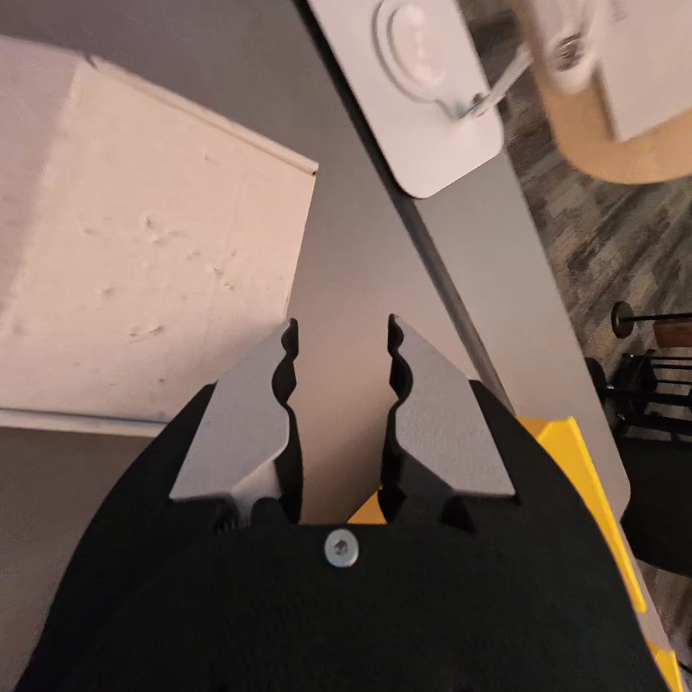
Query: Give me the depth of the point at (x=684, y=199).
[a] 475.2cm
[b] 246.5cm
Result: b
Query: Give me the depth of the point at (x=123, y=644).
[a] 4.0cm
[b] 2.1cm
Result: a
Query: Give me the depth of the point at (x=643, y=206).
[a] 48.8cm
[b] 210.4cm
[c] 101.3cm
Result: b
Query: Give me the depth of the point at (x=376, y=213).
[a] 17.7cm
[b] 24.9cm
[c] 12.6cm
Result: b
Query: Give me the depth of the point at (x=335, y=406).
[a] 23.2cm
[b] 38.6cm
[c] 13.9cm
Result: a
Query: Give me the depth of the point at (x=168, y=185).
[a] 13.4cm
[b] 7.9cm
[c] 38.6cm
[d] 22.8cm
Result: a
